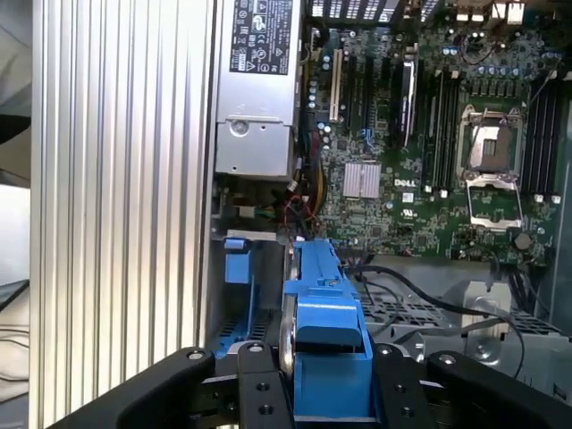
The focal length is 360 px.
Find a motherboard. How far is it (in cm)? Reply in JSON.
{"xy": [438, 122], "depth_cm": 44.1}
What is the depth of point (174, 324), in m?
0.494
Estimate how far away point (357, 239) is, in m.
0.459
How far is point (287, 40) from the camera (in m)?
0.303
